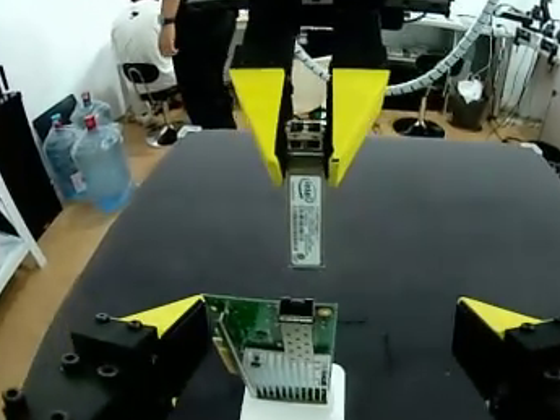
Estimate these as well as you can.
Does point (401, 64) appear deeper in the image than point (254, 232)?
yes
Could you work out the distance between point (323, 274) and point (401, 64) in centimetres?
225.2 cm
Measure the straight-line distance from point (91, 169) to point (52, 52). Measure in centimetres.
101.9 cm
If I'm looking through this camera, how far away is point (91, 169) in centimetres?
153.8 cm
